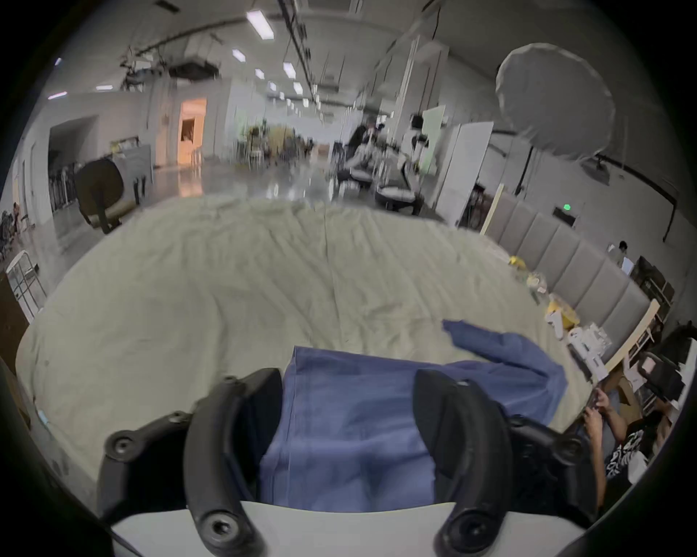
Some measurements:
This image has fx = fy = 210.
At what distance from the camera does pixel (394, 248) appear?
0.68 m.
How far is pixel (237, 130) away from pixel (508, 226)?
7.56 m.
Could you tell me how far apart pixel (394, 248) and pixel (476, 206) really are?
4.45 m.
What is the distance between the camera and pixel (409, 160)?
2.51 m.
